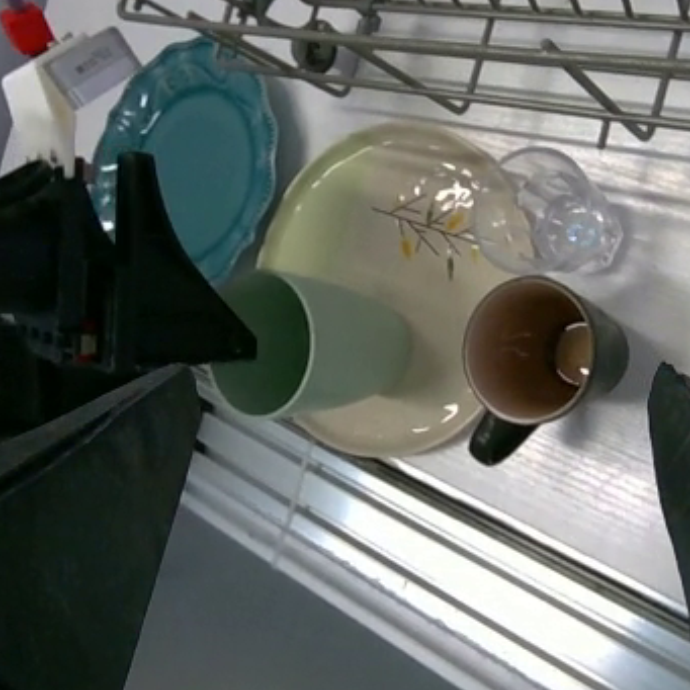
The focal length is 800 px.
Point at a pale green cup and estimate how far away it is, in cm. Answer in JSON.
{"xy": [330, 345], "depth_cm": 40.3}
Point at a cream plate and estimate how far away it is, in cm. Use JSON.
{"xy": [375, 217], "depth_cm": 51.5}
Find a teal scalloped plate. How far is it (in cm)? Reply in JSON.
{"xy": [195, 112], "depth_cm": 61.3}
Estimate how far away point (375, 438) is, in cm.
49.3
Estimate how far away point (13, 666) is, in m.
0.09
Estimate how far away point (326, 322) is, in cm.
40.4
